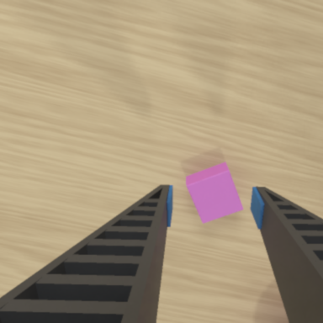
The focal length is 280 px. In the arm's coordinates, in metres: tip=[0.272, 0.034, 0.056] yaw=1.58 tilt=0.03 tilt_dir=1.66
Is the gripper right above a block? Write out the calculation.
Block: at (214, 193)
Where the gripper would land: (204, 161)
Gap right in the image: about 0.005 m
Gap up in the image: about -0.013 m
Image right, in the arm's axes = (cos(yaw), sin(yaw)) = (cos(1.58), sin(1.58)) = (-0.009, 1.000)
Image up, in the arm's axes = (-sin(yaw), cos(yaw)) = (-1.000, -0.009)
Move = gap right * image right + gap up * image up = 0.005 * (-0.009, 1.000) + (-0.013) * (-1.000, -0.009) = (0.013, 0.005) m
New position = tip + move = (0.272, 0.034) + (0.013, 0.005) = (0.285, 0.039) m
Distance to move = sqrt(0.013^2 + 0.005^2) = 0.014 m
Lined up (within 0.02 m)? 0.014 < 0.02, so yes
